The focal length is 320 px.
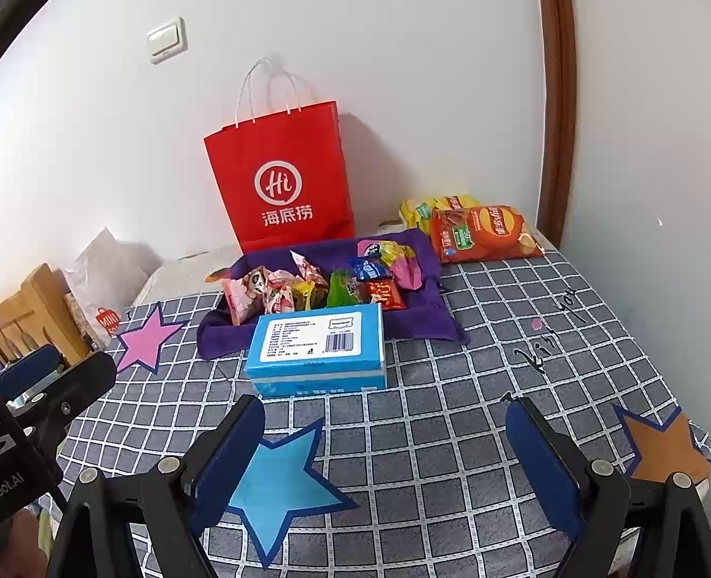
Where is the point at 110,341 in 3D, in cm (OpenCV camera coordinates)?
(-49.6, 9.3, 49.8)

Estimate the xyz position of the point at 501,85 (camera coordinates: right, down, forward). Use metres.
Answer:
(0.292, -0.437, 0.522)

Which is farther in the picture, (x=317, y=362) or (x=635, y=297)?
(x=635, y=297)

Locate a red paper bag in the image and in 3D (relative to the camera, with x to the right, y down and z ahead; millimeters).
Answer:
(280, 176), at (-130, -193, 515)

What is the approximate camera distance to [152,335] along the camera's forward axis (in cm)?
49.4

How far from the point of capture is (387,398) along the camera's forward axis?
33.8cm

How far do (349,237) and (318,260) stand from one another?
78 mm

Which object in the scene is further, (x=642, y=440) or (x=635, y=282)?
(x=635, y=282)

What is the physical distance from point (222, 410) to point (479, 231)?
474 mm

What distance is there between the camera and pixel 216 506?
0.068 m

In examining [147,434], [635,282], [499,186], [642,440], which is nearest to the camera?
[642,440]

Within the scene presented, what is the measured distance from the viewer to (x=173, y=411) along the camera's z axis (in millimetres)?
357

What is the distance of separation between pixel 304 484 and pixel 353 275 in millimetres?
272

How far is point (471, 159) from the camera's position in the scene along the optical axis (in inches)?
24.66

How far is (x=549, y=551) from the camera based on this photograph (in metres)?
0.164

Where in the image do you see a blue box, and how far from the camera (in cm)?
[319,350], 33.5 cm

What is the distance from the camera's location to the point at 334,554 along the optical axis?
0.207 meters

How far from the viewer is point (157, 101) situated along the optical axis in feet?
1.639

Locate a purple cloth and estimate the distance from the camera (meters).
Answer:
[431,321], 0.387 meters

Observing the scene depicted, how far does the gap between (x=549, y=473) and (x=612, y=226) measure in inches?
24.73
